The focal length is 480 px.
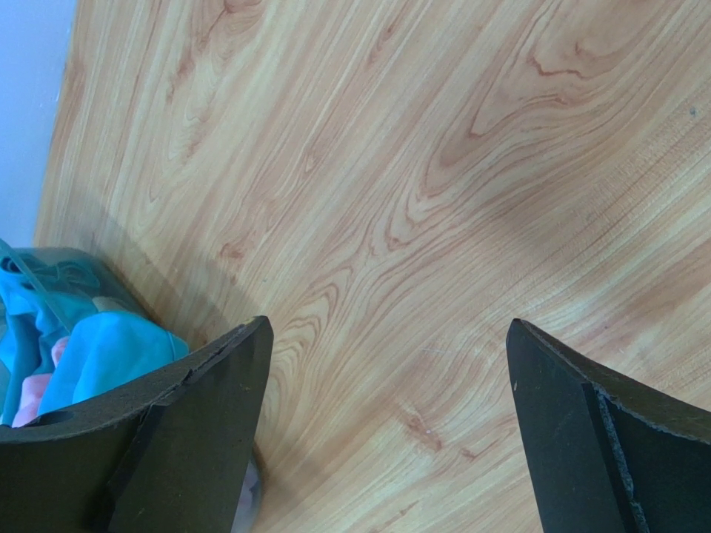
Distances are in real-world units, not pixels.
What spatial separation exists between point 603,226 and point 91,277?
1.397 ft

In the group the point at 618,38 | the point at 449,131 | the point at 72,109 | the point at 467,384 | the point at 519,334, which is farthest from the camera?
the point at 72,109

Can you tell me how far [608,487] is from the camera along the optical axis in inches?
3.01

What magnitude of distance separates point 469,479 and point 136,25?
0.38m

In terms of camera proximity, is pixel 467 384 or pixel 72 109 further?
pixel 72 109

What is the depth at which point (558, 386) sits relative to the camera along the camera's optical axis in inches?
3.95

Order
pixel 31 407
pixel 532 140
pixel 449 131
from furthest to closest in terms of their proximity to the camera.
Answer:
pixel 31 407
pixel 449 131
pixel 532 140

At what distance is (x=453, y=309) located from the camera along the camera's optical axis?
0.830 feet

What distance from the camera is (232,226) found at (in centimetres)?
34.7

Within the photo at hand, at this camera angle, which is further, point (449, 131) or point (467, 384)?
point (467, 384)

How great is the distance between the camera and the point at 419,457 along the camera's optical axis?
0.954 feet

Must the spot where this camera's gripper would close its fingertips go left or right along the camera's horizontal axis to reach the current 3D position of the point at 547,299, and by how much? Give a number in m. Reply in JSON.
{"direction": "right", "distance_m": 0.080}

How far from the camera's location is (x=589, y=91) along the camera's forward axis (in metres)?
0.19

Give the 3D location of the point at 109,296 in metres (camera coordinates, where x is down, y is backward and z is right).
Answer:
(0.027, -0.441, -0.216)

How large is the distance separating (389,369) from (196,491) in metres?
0.20

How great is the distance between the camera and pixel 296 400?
349 mm

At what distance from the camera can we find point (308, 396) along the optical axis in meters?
0.34

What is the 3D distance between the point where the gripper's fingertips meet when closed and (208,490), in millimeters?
68

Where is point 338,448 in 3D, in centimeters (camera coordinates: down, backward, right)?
(12.7, -33.3, -1.1)

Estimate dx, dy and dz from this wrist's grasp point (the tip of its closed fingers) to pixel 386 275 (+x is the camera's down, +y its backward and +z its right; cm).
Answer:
(-1.5, -12.6, 0.7)

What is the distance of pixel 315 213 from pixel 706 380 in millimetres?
216

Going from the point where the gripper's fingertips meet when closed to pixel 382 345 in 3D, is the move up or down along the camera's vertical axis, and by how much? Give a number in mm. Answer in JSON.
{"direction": "down", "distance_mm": 27}

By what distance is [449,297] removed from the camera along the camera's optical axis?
253 mm

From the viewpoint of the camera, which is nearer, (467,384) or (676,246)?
(676,246)

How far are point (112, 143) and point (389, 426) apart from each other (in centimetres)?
32.4

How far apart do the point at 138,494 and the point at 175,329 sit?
0.37 metres

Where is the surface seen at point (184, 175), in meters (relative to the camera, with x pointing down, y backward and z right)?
(-0.067, -0.367, -0.126)
